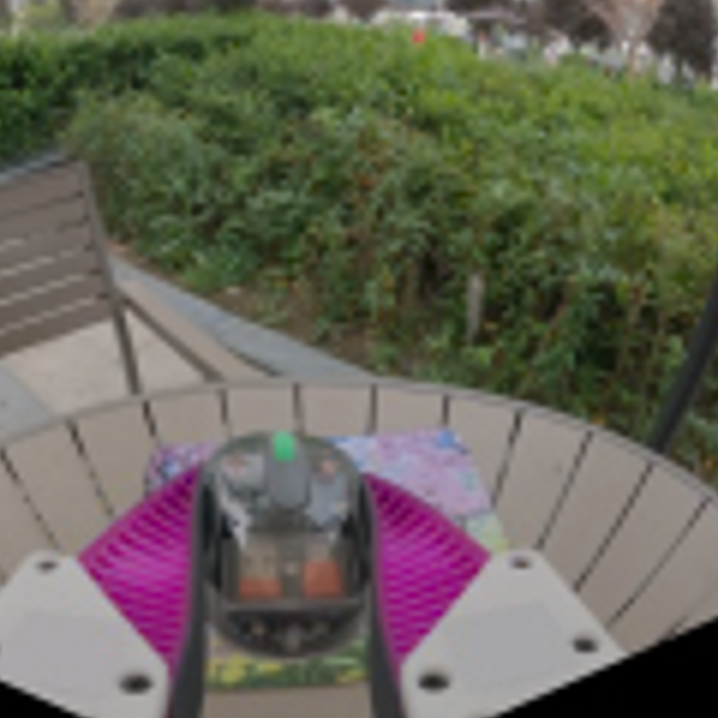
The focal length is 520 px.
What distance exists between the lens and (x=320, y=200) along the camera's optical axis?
198.0cm

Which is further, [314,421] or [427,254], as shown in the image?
[427,254]

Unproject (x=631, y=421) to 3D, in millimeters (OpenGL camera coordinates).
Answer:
(857, -223, -1476)

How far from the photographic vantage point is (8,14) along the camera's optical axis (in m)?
3.062

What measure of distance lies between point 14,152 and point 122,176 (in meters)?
1.129

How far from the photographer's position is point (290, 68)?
2.428 m

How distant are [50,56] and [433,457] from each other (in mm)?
3467

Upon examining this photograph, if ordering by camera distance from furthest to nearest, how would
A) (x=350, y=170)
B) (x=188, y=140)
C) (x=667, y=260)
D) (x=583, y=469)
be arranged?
(x=188, y=140)
(x=350, y=170)
(x=667, y=260)
(x=583, y=469)

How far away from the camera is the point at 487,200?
160.6cm

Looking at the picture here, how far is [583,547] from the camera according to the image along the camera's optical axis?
1.214 ft

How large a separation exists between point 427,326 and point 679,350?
34.90 inches

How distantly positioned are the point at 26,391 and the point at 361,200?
4.630ft

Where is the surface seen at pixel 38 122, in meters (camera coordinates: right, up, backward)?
(-2.014, 1.457, -2.619)

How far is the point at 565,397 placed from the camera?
1.593m

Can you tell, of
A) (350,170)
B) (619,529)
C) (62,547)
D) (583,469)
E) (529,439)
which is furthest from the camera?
(350,170)

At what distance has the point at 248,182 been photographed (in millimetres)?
2155

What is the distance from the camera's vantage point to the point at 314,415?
1.578 ft

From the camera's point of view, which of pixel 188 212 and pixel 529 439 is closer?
pixel 529 439

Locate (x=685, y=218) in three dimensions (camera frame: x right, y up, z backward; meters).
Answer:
(0.982, 0.363, -1.283)

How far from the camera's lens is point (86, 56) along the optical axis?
268.8 centimetres

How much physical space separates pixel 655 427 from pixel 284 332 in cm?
141.8

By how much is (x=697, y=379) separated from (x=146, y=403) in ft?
2.713
